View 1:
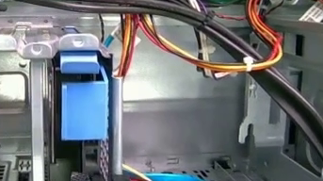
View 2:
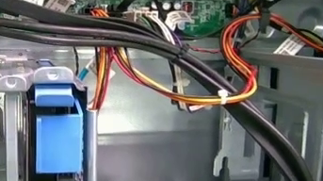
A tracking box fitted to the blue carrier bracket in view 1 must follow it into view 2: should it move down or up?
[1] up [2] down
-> 2
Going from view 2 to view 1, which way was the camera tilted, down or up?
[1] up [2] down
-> 2
